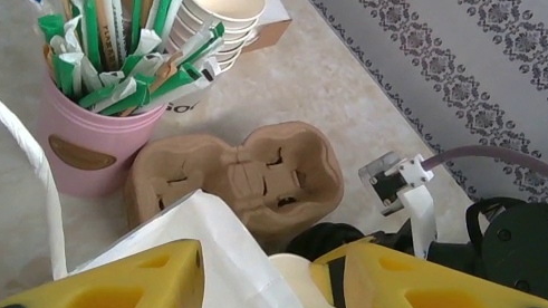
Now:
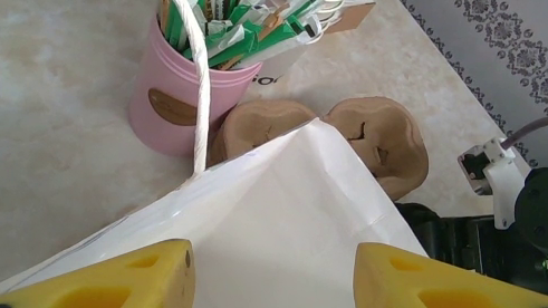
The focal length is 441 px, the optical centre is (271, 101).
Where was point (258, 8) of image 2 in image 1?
[150, 57]
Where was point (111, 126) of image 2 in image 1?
[13, 173]
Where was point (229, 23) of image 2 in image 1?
[121, 75]
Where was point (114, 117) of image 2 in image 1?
[17, 162]
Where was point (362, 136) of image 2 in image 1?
[280, 160]
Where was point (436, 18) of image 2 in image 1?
[355, 27]
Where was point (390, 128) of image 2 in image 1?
[306, 152]
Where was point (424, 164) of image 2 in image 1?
[340, 187]
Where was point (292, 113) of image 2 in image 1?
[205, 146]
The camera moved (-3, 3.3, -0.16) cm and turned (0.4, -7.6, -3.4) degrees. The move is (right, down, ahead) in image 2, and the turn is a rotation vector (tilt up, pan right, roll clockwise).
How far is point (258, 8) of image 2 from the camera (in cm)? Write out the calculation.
Same point in image 1: (150, 57)
Lens distortion: small
Without the rotation = (150, 57) rotated by (-0.4, 7.6, 3.4) degrees = (214, 56)
Shift in y = 56 - 8 = 48 px
Pixels from centre = 56 - 101 = -45 px
Depth = (focal length * move down - pixels from centre * move ahead) / shift = (441 * 3.3 - (-45) * (-0.16)) / 48 = (1455.3 - 7.2) / 48 = 1448.1 / 48 = 30.2 cm
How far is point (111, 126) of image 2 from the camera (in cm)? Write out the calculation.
Same point in image 1: (13, 173)
Lens distortion: small
Without the rotation = (13, 173) rotated by (-0.4, 7.6, 3.4) degrees = (82, 159)
Shift in y = 159 - 126 = 33 px
Pixels from centre = 159 - 101 = 58 px
Depth = (focal length * move down - pixels from centre * move ahead) / shift = (441 * 3.3 - 58 * (-0.16)) / 33 = (1455.3 - (-9.28)) / 33 = 1464.58 / 33 = 44.4 cm
